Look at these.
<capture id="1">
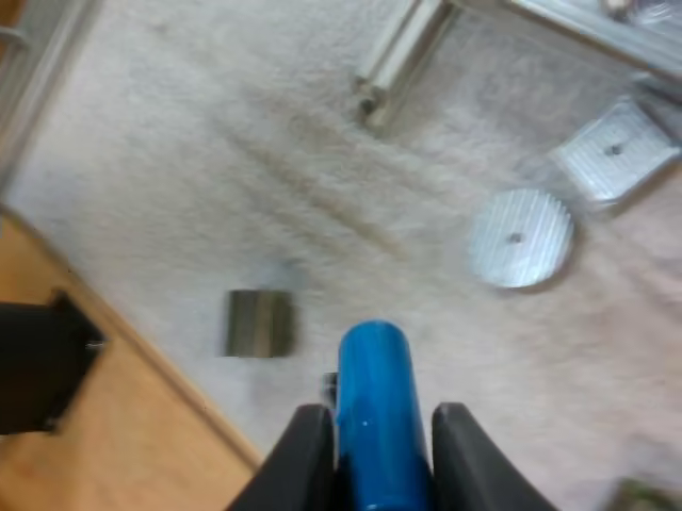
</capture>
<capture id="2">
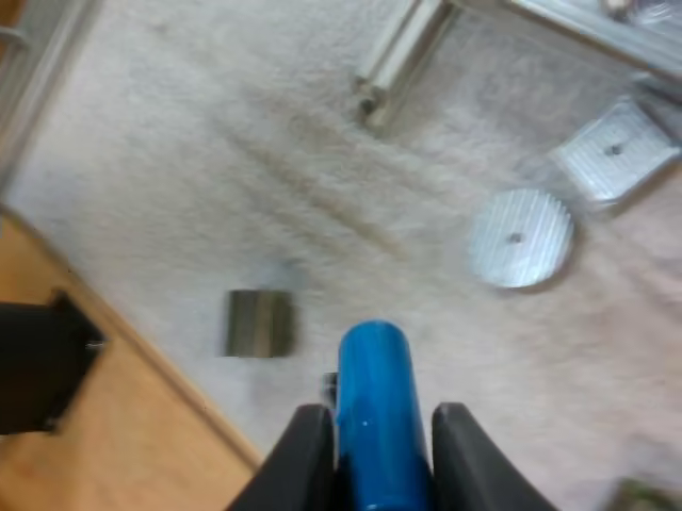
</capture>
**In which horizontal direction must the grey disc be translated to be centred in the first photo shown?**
left

